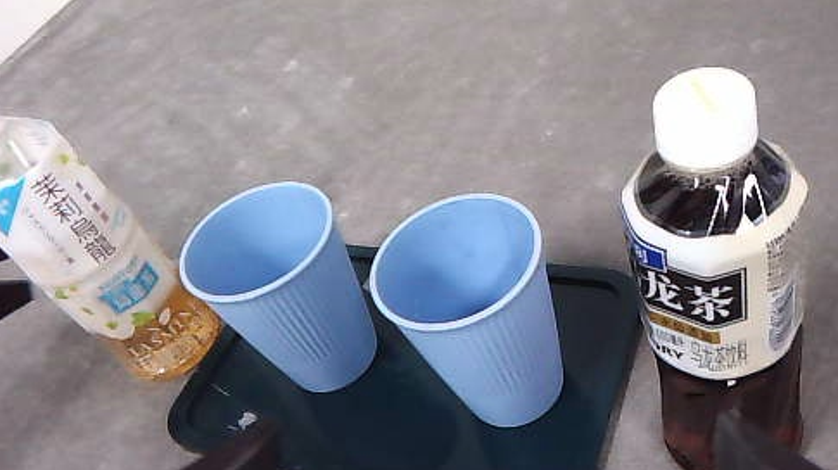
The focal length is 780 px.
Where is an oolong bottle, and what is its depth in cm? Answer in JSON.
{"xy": [719, 275], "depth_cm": 25.1}
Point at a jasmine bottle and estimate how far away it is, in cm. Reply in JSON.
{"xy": [76, 268], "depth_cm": 42.4}
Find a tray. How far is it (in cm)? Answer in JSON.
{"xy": [434, 450], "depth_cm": 41.1}
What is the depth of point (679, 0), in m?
0.63
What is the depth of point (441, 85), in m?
0.64
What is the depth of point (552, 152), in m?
0.55
